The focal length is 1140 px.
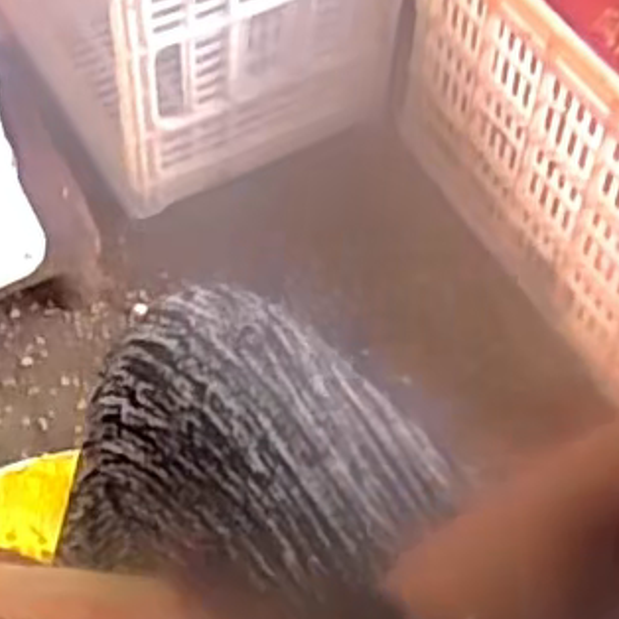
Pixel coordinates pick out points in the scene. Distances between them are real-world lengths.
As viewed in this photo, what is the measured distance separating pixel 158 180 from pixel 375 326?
0.25 meters

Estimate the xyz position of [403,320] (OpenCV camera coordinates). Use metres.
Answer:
(0.088, 0.011, 1.072)

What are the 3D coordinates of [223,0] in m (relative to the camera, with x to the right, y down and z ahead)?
(-0.072, -0.256, 0.968)

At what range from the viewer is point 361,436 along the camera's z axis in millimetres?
463

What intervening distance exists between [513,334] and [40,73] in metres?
0.55

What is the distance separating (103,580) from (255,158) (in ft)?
1.96

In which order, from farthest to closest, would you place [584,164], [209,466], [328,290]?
1. [328,290]
2. [584,164]
3. [209,466]

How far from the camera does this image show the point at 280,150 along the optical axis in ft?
3.69

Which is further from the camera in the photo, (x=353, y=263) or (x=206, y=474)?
(x=353, y=263)

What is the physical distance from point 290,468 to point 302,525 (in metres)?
0.02

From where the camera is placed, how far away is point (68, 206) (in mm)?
979

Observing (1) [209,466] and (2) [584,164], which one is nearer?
(1) [209,466]

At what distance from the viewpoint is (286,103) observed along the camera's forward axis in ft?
3.57

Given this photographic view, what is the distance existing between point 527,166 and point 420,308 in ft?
0.53

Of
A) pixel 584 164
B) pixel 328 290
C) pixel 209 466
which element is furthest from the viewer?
pixel 328 290

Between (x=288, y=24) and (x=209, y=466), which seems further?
(x=288, y=24)

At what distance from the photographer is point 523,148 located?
102.8 centimetres

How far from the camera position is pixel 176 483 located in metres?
0.46

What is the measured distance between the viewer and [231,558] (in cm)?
45.8

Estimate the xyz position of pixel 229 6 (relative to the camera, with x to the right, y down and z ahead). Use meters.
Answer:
(-0.067, -0.253, 0.975)

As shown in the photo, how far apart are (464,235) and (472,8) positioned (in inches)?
8.58

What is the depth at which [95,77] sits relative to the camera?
1.24 meters

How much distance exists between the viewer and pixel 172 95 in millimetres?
1016
